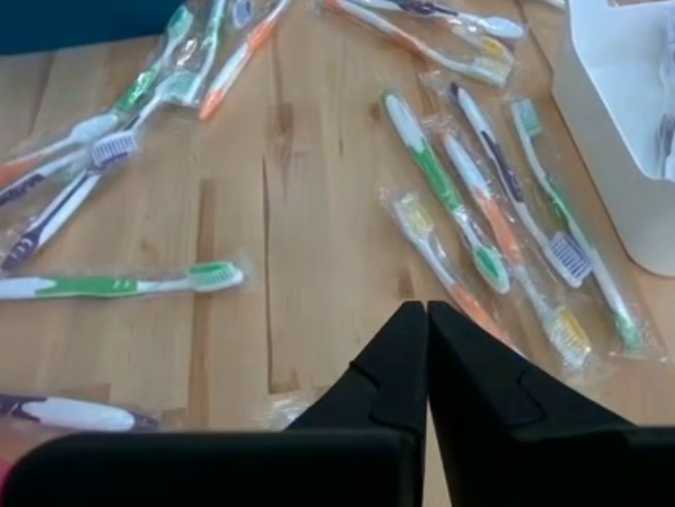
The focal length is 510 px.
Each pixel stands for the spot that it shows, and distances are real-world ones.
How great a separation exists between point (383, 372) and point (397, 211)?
25.7 cm

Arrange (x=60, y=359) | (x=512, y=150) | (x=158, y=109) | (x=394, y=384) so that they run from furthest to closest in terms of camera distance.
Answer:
(x=158, y=109)
(x=512, y=150)
(x=60, y=359)
(x=394, y=384)

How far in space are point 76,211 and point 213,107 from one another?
0.391ft

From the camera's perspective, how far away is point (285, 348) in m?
0.293

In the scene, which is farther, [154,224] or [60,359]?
[154,224]

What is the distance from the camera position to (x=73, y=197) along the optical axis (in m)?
0.351

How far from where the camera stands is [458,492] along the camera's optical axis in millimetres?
80

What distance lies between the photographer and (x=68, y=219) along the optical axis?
0.355 m

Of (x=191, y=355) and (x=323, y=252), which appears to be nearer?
(x=191, y=355)

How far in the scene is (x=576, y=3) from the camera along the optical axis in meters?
0.317

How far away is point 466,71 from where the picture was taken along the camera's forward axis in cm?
37.8

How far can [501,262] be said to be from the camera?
29.3 cm

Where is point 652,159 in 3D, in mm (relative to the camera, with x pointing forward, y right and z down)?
(321, 210, -62)

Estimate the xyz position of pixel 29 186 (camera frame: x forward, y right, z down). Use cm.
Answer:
(36.0, -20.5, -4.5)

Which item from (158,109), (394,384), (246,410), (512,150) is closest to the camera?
(394,384)

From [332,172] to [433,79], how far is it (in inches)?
4.44

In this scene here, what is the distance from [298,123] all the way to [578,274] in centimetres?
22.0

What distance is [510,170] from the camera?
328 mm

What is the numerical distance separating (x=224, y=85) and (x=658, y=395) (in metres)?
0.354

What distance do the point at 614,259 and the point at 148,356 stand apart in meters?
0.277

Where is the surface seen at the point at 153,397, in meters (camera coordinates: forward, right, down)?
(0.288, -0.098, 0.077)

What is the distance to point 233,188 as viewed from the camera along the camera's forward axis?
0.354m

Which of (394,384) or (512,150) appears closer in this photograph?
(394,384)
